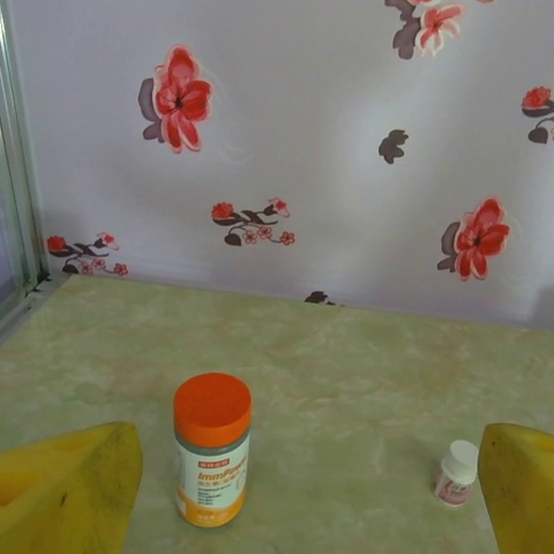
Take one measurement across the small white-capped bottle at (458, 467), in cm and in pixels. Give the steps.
Actual size ≈ 5.5 cm
Edge pixels: (446, 503), (468, 442)
Size in the image = √((468 − 446)² + (503 − 442)²) = 65 px
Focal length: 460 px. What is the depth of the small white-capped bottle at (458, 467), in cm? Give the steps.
Distance from the camera = focal length × actual size ÷ size in the image = 460 × 5.5 ÷ 65 = 38.9 cm
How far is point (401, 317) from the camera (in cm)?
62.4
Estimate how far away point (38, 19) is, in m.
0.51
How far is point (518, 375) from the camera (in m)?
0.54
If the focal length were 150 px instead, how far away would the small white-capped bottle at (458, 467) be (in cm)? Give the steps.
Distance from the camera = focal length × actual size ÷ size in the image = 150 × 5.5 ÷ 65 = 12.7 cm
